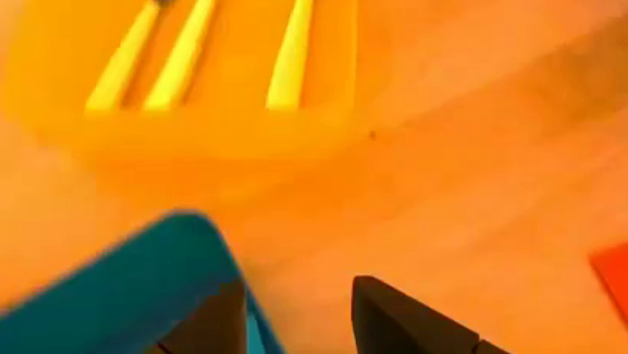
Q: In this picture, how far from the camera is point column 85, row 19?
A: Roughly 0.357 m from the viewpoint.
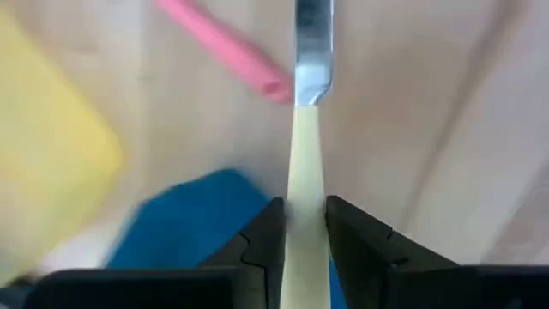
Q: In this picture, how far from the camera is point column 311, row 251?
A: Roughly 0.095 m from the viewpoint.
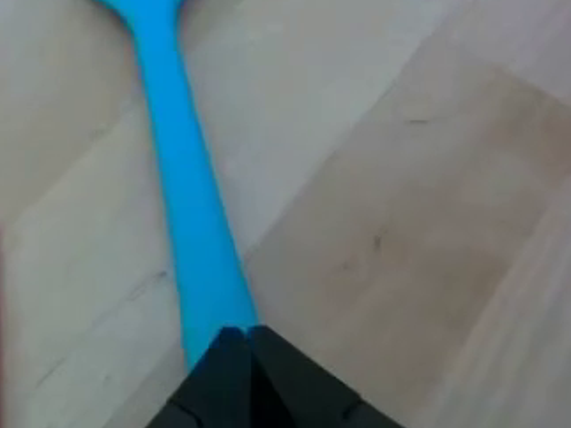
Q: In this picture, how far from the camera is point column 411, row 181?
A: Roughly 0.121 m from the viewpoint.
